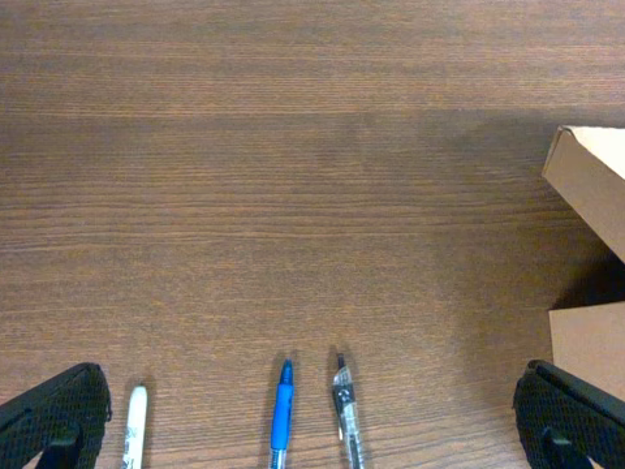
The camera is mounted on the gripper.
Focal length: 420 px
Q: Picture this frame reflected across its horizontal center line. On which side of the white marker at pixel column 137, row 417, right or left, does the blue pen at pixel column 281, row 421 land?
A: right
Q: With only leftward moves allowed in the camera's view, which of the blue pen at pixel column 281, row 421 or the white marker at pixel column 137, row 417 should be moved to close the gap between them?
A: the blue pen
